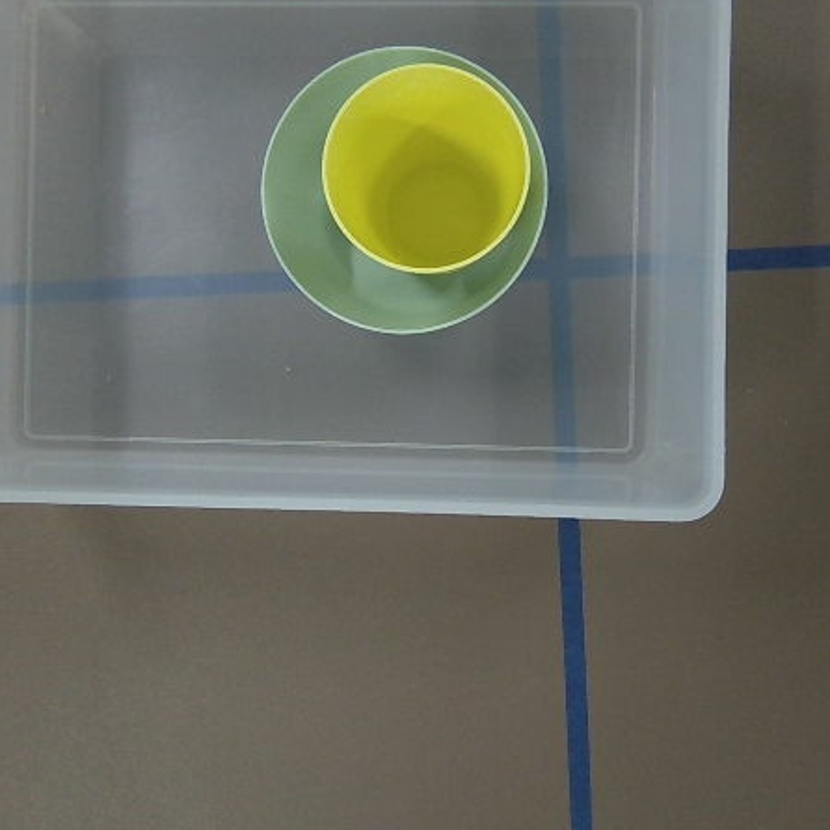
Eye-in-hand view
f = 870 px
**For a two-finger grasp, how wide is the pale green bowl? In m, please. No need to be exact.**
about 0.12 meters

